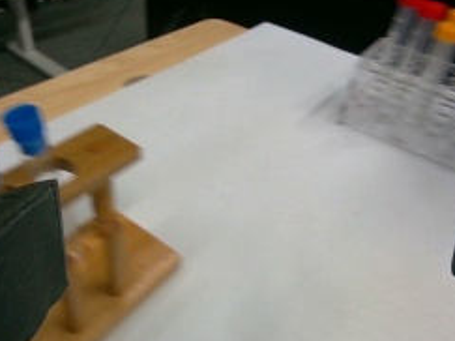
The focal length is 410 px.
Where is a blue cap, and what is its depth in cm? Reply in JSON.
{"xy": [23, 120], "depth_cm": 17.5}
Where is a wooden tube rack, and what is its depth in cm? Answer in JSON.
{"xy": [111, 295], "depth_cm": 23.6}
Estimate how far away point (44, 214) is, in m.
0.08
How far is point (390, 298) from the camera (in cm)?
27.3
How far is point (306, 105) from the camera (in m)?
0.45
